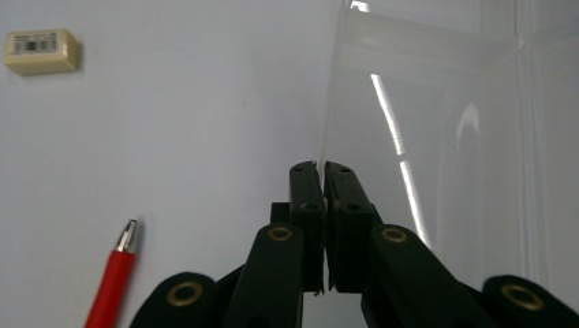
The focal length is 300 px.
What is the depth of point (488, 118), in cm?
20.0
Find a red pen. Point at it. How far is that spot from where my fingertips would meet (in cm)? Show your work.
Where the fingertips would meet: pixel (312, 181), depth ≈ 11.2 cm
Red pen: pixel (112, 280), depth ≈ 14.0 cm
Forward = object depth − fingertip depth = 14.0 − 11.2 = 2.8 cm
Right of the fingertips ≈ -9.3 cm
Down from the fingertips ≈ 4.9 cm
Distance = √(forward² + right² + down²) = √(2.8² + (-9.3)² + 4.9²) = 10.9 cm
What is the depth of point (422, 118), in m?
0.196
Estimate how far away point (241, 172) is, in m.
0.173
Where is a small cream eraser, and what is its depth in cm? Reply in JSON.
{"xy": [40, 48], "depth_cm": 17.2}
